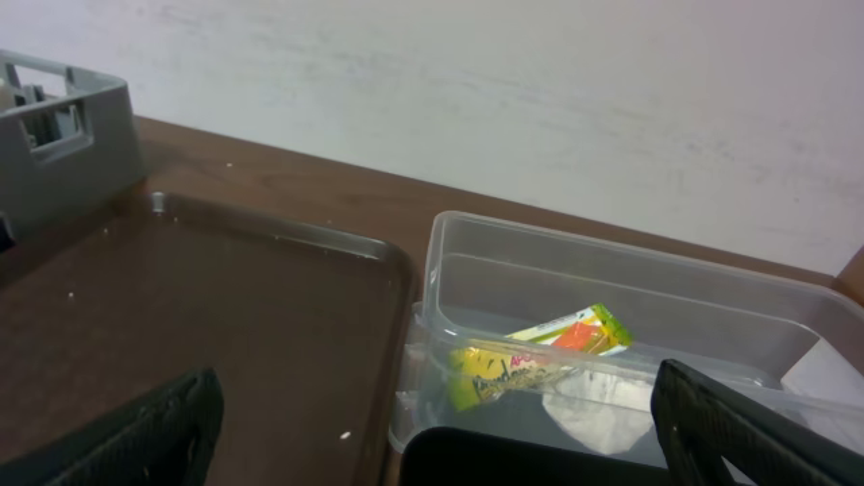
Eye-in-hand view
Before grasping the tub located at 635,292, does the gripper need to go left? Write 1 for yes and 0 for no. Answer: 0
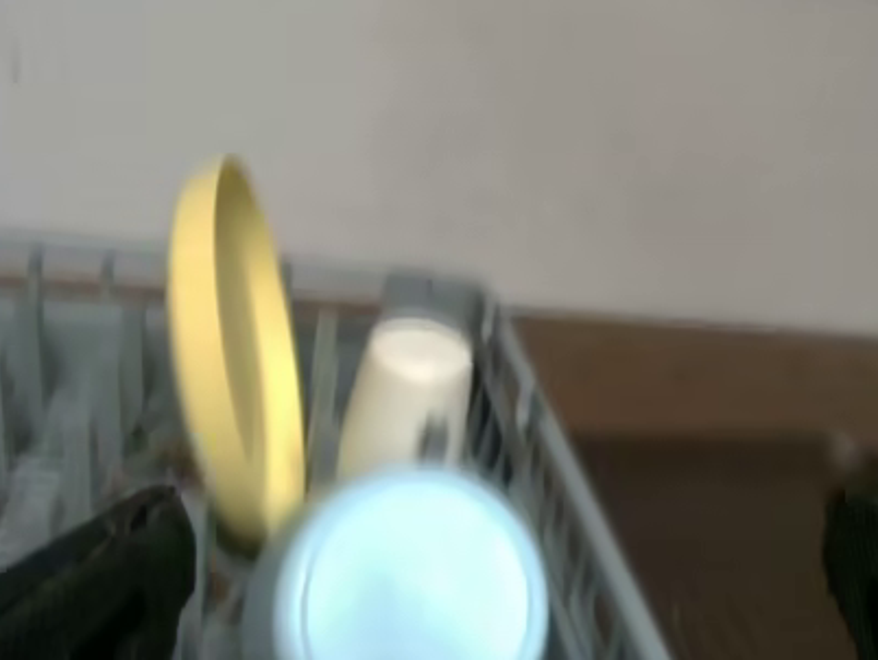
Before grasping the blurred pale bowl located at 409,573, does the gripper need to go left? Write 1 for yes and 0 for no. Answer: 1
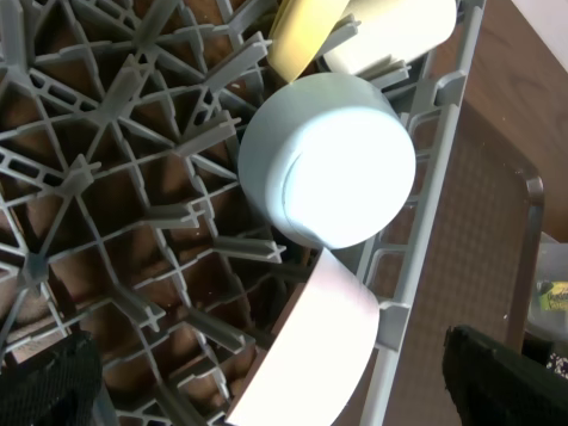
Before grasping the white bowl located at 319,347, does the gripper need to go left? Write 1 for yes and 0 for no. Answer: 0
